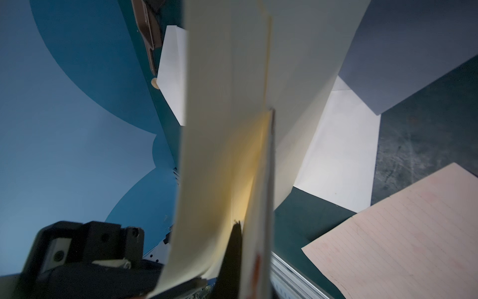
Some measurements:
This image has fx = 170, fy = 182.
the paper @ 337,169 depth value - 19 cm
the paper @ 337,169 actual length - 11 cm
